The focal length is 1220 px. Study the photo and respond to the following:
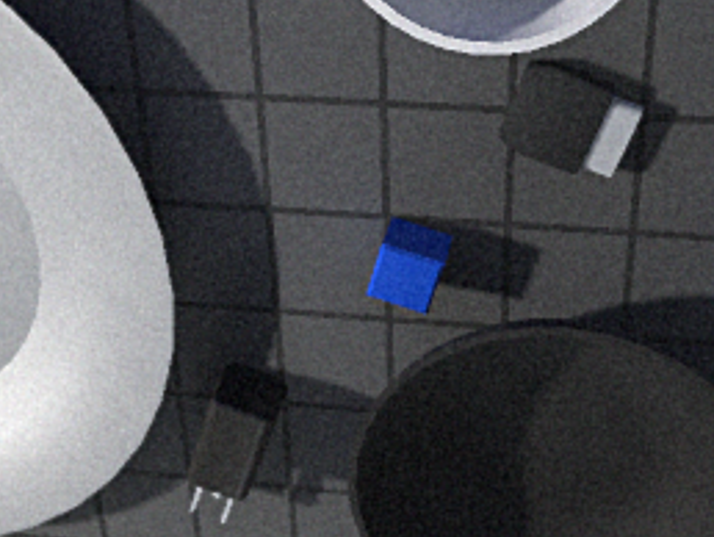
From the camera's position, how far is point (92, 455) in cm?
47.3

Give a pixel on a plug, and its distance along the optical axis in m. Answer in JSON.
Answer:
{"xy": [568, 120], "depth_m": 0.378}

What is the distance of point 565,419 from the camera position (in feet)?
1.447

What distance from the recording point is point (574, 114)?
376 millimetres

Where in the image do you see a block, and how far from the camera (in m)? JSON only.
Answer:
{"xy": [410, 264], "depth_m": 0.401}

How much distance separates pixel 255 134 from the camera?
0.412 metres

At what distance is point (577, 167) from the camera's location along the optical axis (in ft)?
1.263

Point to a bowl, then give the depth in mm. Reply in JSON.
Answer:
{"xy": [560, 488], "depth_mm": 457}

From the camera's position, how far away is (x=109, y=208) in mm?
418
